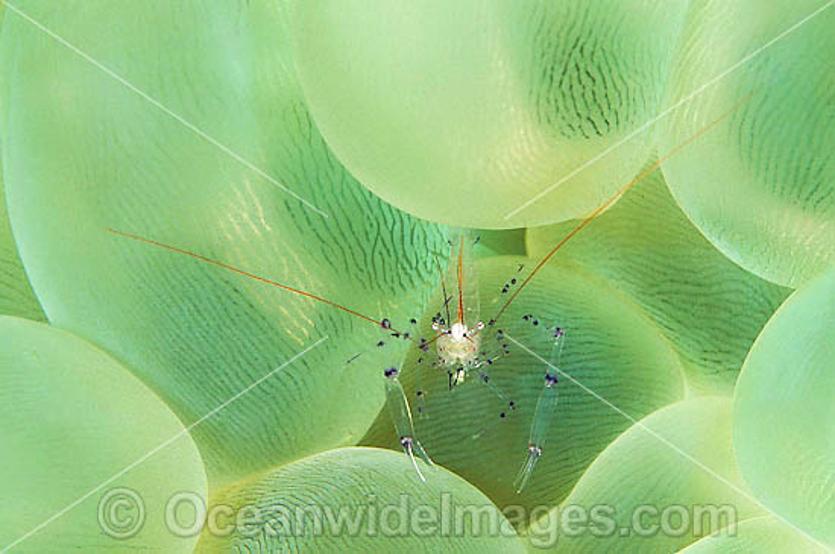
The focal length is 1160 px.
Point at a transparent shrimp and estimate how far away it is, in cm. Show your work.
Pixel: (462, 330)
Edges: (107, 229), (753, 93)
Size in pixels = √((753 − 107)² + (229 − 93)²) = 660 px
True size ≈ 3.3 cm
Distance from the camera = focal length × true size ÷ size in pixels = 1160 × 3.3 ÷ 660 = 5.8 cm
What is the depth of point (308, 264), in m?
0.051
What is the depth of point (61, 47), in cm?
5.0
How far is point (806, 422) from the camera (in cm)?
4.6
